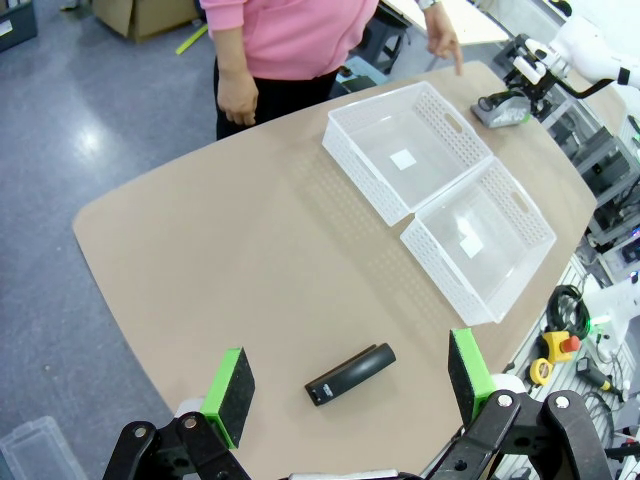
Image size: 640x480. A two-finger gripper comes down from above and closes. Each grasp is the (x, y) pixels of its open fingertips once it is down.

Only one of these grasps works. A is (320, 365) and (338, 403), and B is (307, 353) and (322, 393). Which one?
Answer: A

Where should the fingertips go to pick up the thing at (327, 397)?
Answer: [[337, 357], [356, 391]]

